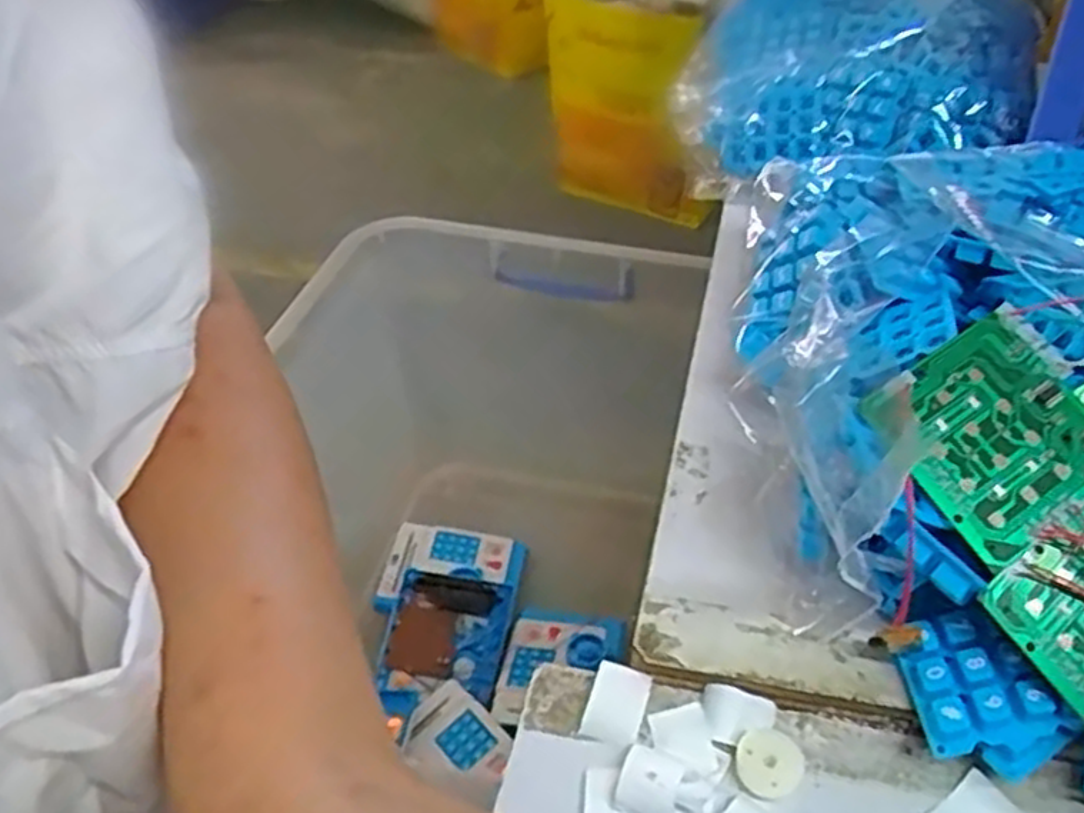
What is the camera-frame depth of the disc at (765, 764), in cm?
32.0
